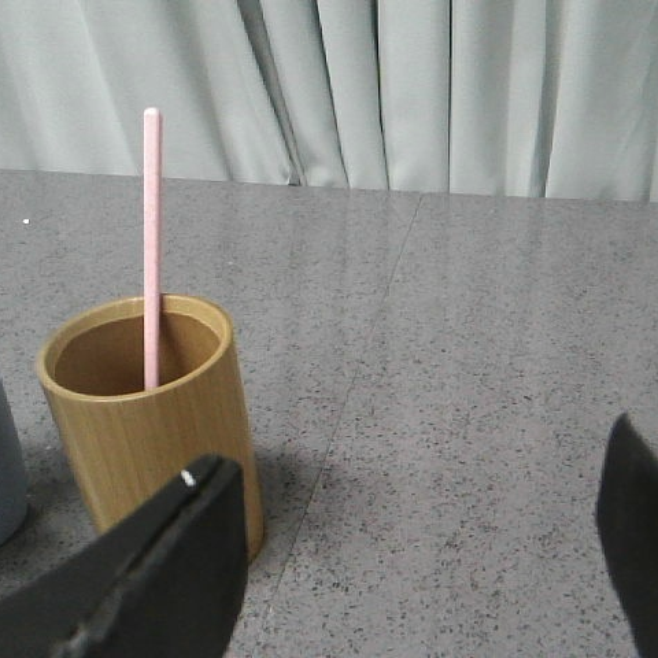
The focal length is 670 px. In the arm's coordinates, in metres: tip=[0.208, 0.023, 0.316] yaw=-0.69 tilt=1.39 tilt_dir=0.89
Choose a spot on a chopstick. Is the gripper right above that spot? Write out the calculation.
Chopstick: pixel (150, 233)
Where the gripper would land: below the picture
Gap right in the picture ~ -0.120 m
Gap up in the picture ~ 0.197 m
Picture right, in the arm's axes = (cos(yaw), sin(yaw)) = (cos(-0.69), sin(-0.69)) = (0.771, -0.637)
Picture up, in the arm's axes = (-sin(yaw), cos(yaw)) = (0.637, 0.771)
Move = gap right * picture right + gap up * picture up = -0.120 * (0.771, -0.637) + 0.197 * (0.637, 0.771) = (0.033, 0.228) m
Target = tip + move = (0.208, 0.023) + (0.033, 0.228) = (0.241, 0.251) m
Distance to move = sqrt(0.033**2 + 0.228**2) = 0.230 m
Lined up (within 0.02 m)? 0.230 >= 0.02, so no
